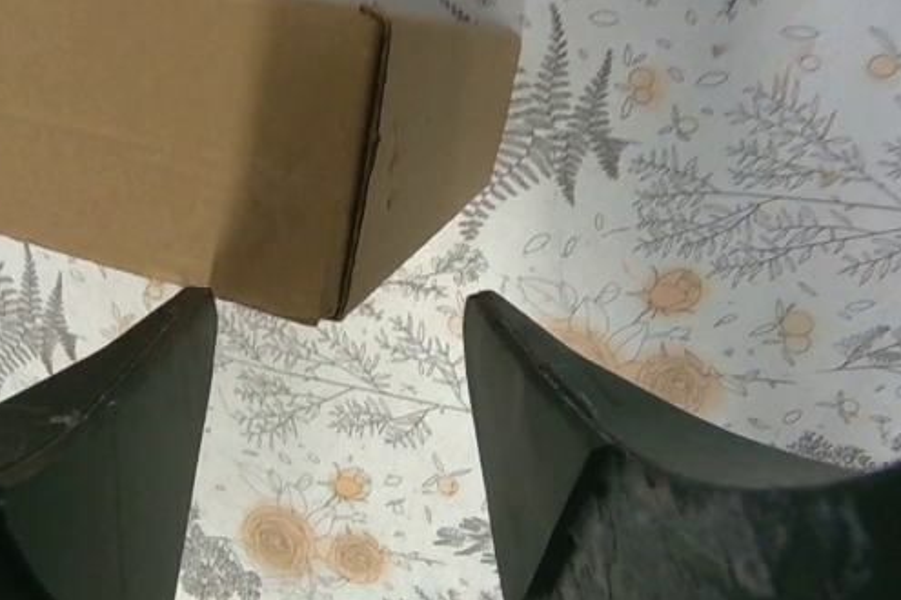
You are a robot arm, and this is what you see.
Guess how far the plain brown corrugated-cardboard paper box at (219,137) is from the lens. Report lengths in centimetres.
15.3
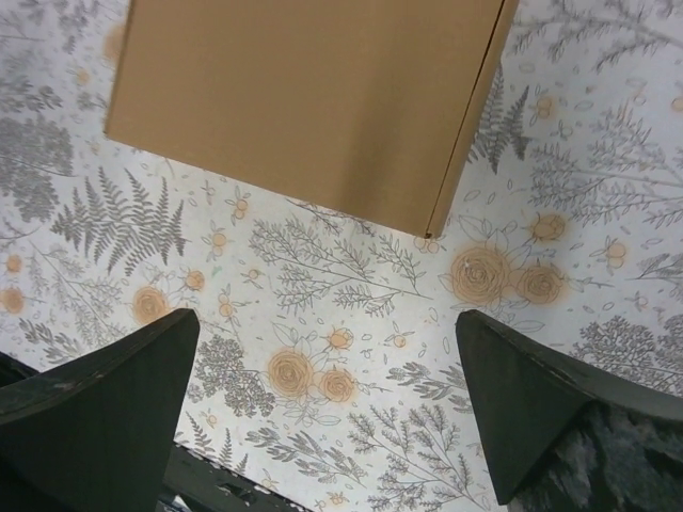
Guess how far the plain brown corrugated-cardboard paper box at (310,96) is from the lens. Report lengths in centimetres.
29.5
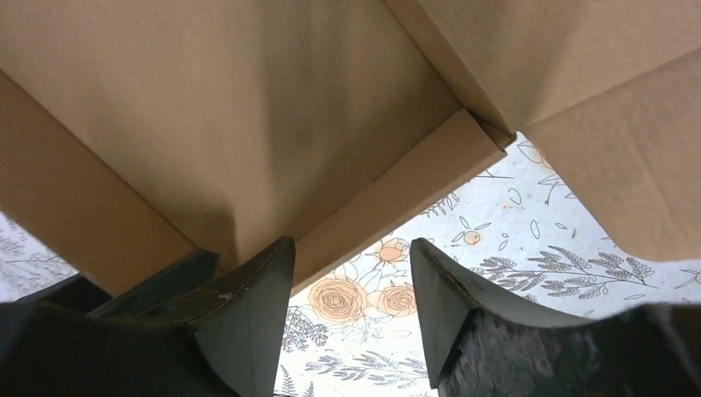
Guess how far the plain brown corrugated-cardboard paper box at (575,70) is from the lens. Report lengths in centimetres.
10.3
